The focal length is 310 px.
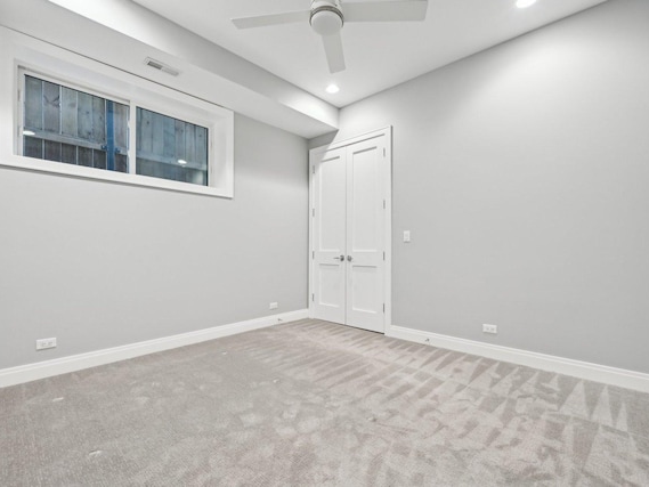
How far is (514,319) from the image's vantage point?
290cm

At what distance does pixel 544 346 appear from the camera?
8.98 ft

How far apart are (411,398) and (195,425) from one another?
143 cm

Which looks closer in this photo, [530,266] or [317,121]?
[530,266]

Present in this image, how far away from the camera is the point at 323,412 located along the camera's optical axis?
78.8 inches

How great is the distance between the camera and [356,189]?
4.21m

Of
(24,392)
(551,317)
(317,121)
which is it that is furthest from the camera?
(317,121)

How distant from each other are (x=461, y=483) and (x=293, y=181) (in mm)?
3979

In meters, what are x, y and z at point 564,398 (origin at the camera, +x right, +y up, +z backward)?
(1.71, -1.11, -2.19)

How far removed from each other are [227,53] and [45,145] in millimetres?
1869

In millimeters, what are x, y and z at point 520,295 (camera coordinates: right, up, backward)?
(1845, -492, -2877)

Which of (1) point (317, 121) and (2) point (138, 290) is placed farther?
(1) point (317, 121)

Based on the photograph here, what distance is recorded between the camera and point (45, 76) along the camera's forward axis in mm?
2730

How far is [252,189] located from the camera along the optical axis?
4.12m

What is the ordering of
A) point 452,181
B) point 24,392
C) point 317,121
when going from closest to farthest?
point 24,392 < point 452,181 < point 317,121

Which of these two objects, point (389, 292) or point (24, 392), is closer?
point (24, 392)

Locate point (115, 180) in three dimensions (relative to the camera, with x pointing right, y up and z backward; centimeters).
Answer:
(-199, 60, -295)

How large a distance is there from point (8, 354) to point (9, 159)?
59.7 inches

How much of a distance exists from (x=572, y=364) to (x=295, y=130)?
416 centimetres

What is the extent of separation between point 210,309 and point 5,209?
198 cm

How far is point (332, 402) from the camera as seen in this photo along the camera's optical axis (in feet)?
7.00

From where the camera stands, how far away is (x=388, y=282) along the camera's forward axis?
3831mm

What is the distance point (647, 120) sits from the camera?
2330 millimetres
